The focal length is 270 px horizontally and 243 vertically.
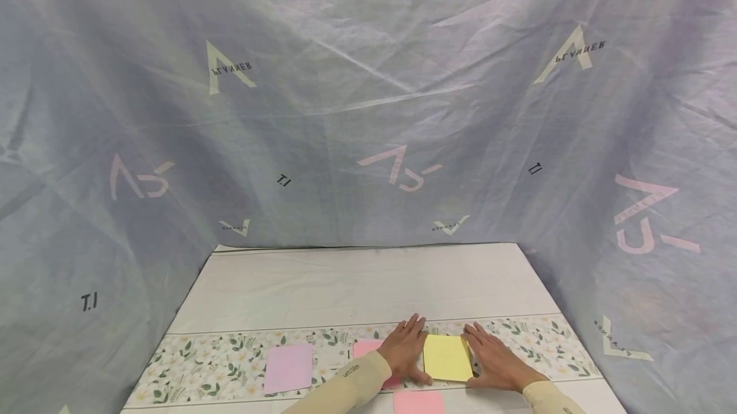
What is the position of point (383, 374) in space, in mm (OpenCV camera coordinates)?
(29, 342, 500)

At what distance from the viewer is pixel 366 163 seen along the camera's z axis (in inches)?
24.20

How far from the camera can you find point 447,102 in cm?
51.6

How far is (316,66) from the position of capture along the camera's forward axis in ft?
1.492

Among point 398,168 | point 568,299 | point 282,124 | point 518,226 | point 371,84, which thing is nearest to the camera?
point 371,84

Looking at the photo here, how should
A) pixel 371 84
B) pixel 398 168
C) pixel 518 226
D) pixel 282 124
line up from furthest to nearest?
pixel 518 226
pixel 398 168
pixel 282 124
pixel 371 84

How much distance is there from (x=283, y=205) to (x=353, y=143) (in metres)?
0.292

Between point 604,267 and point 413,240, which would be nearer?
point 604,267

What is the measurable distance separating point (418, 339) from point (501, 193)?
458mm

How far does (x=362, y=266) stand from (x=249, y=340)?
0.364m

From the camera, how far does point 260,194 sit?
2.283 ft

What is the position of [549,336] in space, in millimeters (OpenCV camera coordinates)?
(443, 350, 663)

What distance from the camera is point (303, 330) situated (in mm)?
682

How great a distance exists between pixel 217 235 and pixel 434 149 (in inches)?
27.57

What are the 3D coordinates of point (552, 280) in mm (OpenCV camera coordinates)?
(527, 236, 779)

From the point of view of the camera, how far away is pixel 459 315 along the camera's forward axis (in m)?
0.710

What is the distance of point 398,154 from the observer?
59.7 centimetres

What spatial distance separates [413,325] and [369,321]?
0.406ft

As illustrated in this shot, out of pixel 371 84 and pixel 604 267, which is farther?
pixel 604 267

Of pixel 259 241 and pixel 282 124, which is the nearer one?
pixel 282 124

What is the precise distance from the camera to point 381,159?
0.607 m

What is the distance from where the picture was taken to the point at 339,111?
518 mm

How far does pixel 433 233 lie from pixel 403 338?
36.0 cm
